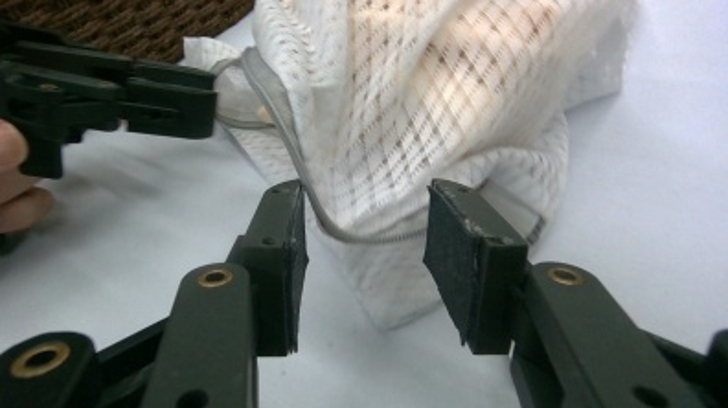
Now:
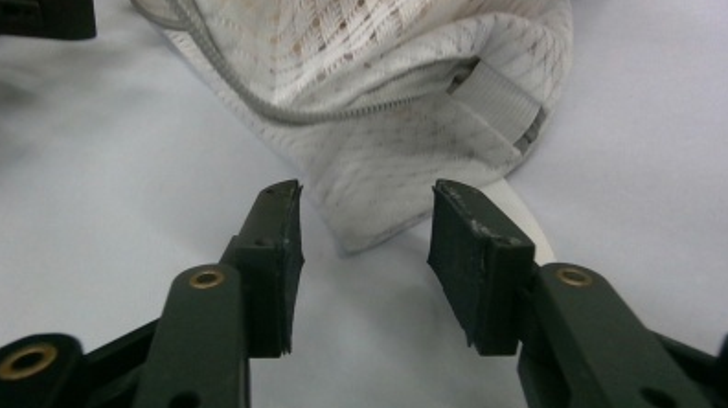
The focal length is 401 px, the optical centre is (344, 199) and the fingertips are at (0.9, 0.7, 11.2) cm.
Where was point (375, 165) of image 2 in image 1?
[403, 256]
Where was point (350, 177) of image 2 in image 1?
[381, 265]
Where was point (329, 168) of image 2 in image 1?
[364, 256]
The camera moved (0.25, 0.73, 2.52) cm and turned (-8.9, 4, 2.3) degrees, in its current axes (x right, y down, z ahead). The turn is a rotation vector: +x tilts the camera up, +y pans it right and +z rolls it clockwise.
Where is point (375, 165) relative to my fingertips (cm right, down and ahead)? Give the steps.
Match in image 1: (403, 256)
Lens distortion: small
Corrected for the turn = (403, 256) rotated by (8.9, -4, -2.3) degrees = (375, 191)
Disparity in y = 191 − 165 = 26 px
Pixels from centre = 191 − 199 = -8 px
Depth = (focal length × move down − pixels from centre × move ahead) ÷ disparity = (401 × 0.73 − (-8) × 2.52) ÷ 26 = (292.73 − (-20.16)) ÷ 26 = 312.89 ÷ 26 = 12.0 cm
Right of the camera = (x − centre x) × depth ÷ focal length = (375 − 344) × 12.0 ÷ 401 = 0.9 cm
Down from the camera = (y − centre y) × depth ÷ focal length = (165 − 199) × 12.0 ÷ 401 = -1.0 cm
Offset = (right, down, depth) − fingertips = (0.9, -1.0, 12.0) − (0.9, 0.7, 11.2) = (0.0, -1.7, 0.8) cm
Would closing now pinch that exact spot? maybe
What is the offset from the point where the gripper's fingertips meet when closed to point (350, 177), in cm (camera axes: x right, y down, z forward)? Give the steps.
Match in image 1: (381, 265)
Lens distortion: small
Corrected for the turn = (381, 265) rotated by (8.9, -4, -2.3) degrees = (354, 201)
Disparity in y = 201 − 177 = 24 px
Pixels from centre = 201 − 199 = 2 px
Depth = (focal length × move down − pixels from centre × move ahead) ÷ disparity = (401 × 0.73 − 2 × 2.52) ÷ 24 = (292.73 − 5.04) ÷ 24 = 287.69 ÷ 24 = 12.0 cm
Right of the camera = (x − centre x) × depth ÷ focal length = (350 − 344) × 12.0 ÷ 401 = 0.2 cm
Down from the camera = (y − centre y) × depth ÷ focal length = (177 − 199) × 12.0 ÷ 401 = -0.7 cm
Offset = (right, down, depth) − fingertips = (0.2, -0.7, 12.0) − (0.9, 0.7, 11.2) = (-0.7, -1.4, 0.8) cm
Would closing now pinch that exact spot? maybe
